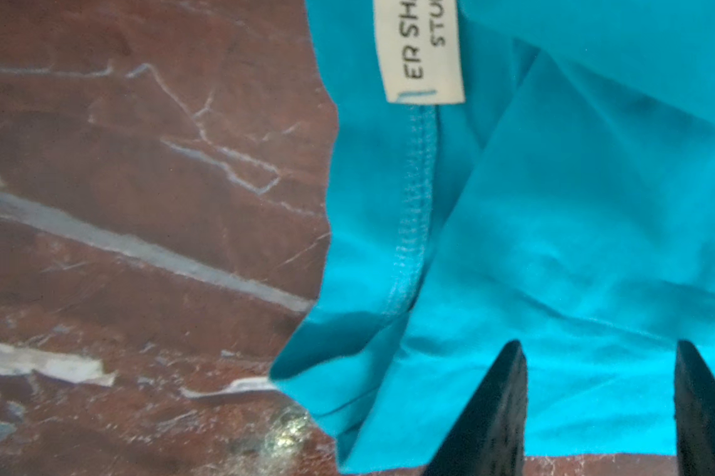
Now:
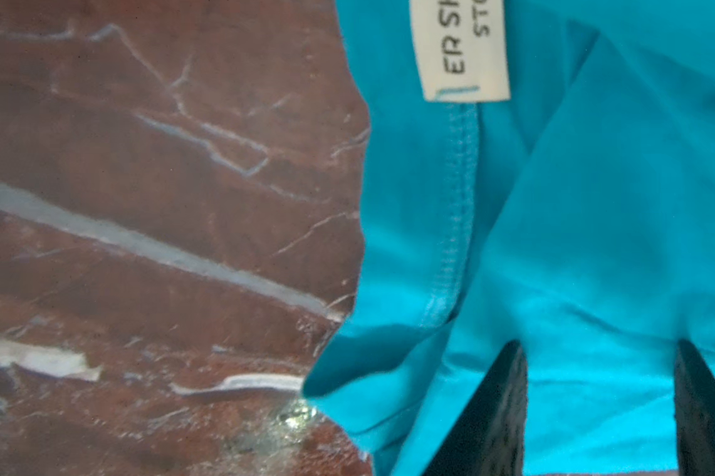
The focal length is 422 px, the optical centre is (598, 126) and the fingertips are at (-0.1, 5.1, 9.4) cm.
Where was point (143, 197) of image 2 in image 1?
[165, 214]
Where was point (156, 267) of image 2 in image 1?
[173, 278]
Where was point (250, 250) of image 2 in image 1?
[259, 261]
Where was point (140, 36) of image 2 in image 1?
[170, 73]
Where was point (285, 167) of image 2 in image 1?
[293, 186]
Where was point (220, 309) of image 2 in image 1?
[230, 316]
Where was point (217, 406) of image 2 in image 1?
[223, 409]
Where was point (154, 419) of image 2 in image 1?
[163, 422]
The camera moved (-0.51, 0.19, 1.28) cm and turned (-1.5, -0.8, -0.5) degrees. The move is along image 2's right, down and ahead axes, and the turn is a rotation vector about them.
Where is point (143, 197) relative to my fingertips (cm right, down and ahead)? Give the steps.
Match in image 1: (165, 214)
Lens distortion: small
Without the rotation = (165, 214) rotated by (1.5, 0.8, 0.5) degrees = (178, 198)
Parallax in x = 178 - 143 = 35 px
Pixels from centre = 178 - 598 = -420 px
Depth = (focal length * move right - pixels from centre * move ahead) / parallax = (422 * (-0.51) - (-420) * 1.28) / 35 = (-215.22 - (-537.6)) / 35 = 322.38 / 35 = 9.2 cm
Right of the camera = (x - centre x) * depth / focal length = (143 - 598) * 9.2 / 422 = -9.9 cm
Down from the camera = (y - centre y) * depth / focal length = (197 - 126) * 9.2 / 422 = 1.5 cm
Offset = (right, down, depth) - fingertips = (-9.9, 1.5, 9.2) - (-0.1, 5.1, 9.4) = (-9.8, -3.6, -0.2) cm
Would the fingertips close on that exact spot? no
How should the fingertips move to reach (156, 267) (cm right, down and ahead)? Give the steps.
Match in image 1: (173, 278)
Lens distortion: small
Without the rotation = (173, 278) rotated by (1.5, 0.8, 0.5) degrees = (187, 260)
Parallax in x = 187 - 156 = 31 px
Pixels from centre = 187 - 598 = -411 px
Depth = (focal length * move right - pixels from centre * move ahead) / parallax = (422 * (-0.51) - (-411) * 1.28) / 31 = (-215.22 - (-526.08)) / 31 = 310.86 / 31 = 10.0 cm
Right of the camera ≈ -10.5 cm
Down from the camera ≈ 3.1 cm
Offset = (right, down, depth) - fingertips = (-10.5, 3.1, 10.0) - (-0.1, 5.1, 9.4) = (-10.4, -2.0, 0.6) cm
Would the fingertips close on that exact spot? no
